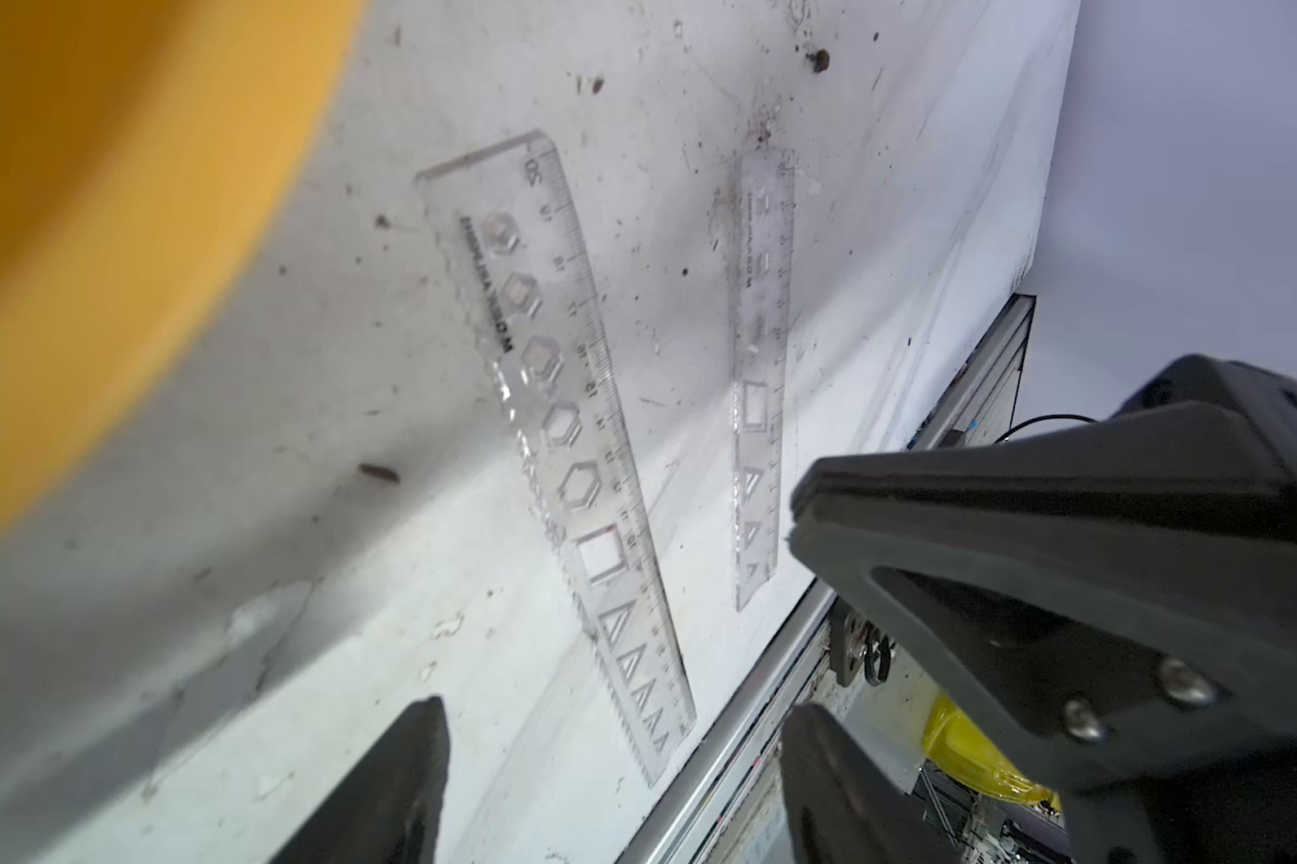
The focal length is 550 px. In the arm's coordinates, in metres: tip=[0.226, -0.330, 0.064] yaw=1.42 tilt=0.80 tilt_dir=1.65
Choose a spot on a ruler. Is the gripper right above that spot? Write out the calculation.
Ruler: pixel (497, 196)
Where the gripper would land: (476, 607)
Offset right in the image ≈ 0.011 m
Offset up in the image ≈ 0.084 m
Image right, in the arm's axes = (cos(yaw), sin(yaw)) = (cos(1.42), sin(1.42)) = (0.150, 0.989)
Image up, in the arm's axes = (-sin(yaw), cos(yaw)) = (-0.989, 0.150)
Move = offset right × image right + offset up × image up = 0.011 × (0.150, 0.989) + 0.084 × (-0.989, 0.150) = (-0.081, 0.023) m
Goal = tip + move = (0.226, -0.330) + (-0.081, 0.023) = (0.145, -0.307) m
Length of the move = √((-0.081)² + 0.023²) = 0.084 m
Lined up (within 0.02 m)? 0.084 ≥ 0.02, so no
